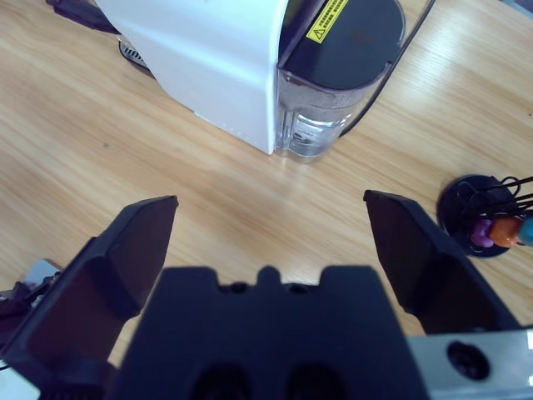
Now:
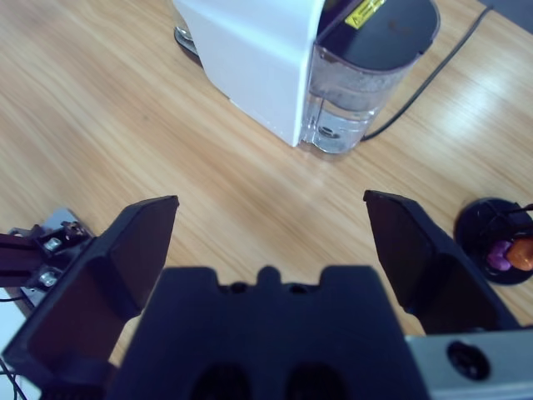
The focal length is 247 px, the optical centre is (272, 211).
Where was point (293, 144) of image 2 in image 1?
[269, 152]
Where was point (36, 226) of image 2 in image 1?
[17, 283]
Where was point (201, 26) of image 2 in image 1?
[148, 46]
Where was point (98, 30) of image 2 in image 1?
[35, 54]
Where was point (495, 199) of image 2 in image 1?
[473, 176]
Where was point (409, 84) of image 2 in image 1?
hidden
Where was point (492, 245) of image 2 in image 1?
[474, 224]
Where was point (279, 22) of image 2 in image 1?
[235, 46]
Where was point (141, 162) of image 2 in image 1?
[113, 196]
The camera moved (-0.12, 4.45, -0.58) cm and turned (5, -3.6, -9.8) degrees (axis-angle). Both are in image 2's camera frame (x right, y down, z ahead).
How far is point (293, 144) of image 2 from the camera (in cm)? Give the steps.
In image 1: (269, 152)
Lens distortion: small
With the camera's turn undone = (269, 152) rotated by (-5, 3.6, 9.8) degrees = (293, 176)
Shift in y = 176 - 144 = 32 px
Pixels from centre = 176 - 211 = -35 px
Depth = (focal length · move down - pixels from centre · move ahead) / shift = (247 · 4.45 - (-35) · (-0.58)) / 32 = (1099.15 - 20.3) / 32 = 1078.85 / 32 = 33.7 cm
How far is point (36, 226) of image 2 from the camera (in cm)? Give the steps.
In image 1: (17, 283)
Lens distortion: too large to triangulate
Depth by eye ≈ 32.0 cm
